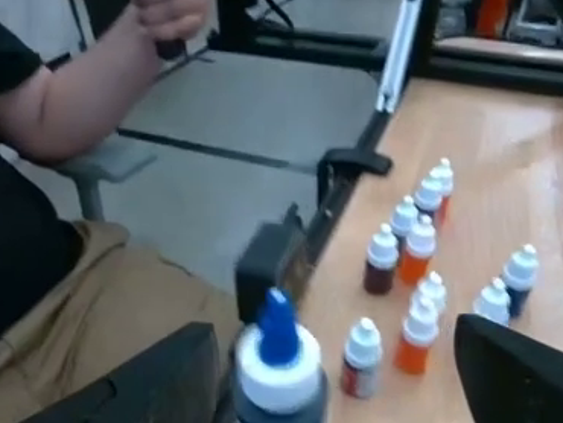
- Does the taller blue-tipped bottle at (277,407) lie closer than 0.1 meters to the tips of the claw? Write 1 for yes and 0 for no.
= 1
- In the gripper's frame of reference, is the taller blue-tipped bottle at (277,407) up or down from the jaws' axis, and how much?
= down 0.048 meters
